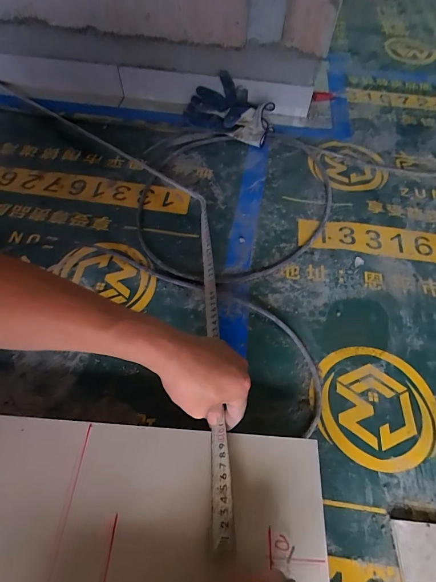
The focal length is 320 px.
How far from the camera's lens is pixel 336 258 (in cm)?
54.7

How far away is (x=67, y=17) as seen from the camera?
0.614 m

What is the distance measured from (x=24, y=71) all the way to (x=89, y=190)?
39.3 centimetres

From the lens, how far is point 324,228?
22.87 inches

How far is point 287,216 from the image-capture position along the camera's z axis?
0.602m

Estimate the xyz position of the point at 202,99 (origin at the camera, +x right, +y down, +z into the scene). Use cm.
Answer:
(-3.5, -44.6, 74.1)

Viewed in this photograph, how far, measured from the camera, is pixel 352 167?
675mm

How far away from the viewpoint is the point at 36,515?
0.310 metres

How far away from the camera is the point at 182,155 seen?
2.202 feet

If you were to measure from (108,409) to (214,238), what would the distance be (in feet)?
1.064

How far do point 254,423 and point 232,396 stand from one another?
4.39 inches

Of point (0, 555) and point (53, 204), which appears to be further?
point (53, 204)

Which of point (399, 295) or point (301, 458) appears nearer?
point (301, 458)

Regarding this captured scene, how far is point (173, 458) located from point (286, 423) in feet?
0.496

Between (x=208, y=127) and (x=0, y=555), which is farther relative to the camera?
(x=208, y=127)

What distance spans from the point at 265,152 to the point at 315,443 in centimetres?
58.5

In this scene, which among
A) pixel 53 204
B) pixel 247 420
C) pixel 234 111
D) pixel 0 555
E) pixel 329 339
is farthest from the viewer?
pixel 234 111

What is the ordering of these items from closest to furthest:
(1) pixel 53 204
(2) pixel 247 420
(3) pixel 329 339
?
1. (2) pixel 247 420
2. (3) pixel 329 339
3. (1) pixel 53 204

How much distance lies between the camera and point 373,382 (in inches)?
17.48

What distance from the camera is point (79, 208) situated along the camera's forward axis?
0.590m

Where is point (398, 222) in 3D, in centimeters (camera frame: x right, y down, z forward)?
(34.0, -12.9, 59.7)

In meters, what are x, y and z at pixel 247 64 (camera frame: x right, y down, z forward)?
(0.064, -0.483, 0.679)

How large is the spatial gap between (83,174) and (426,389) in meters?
0.698
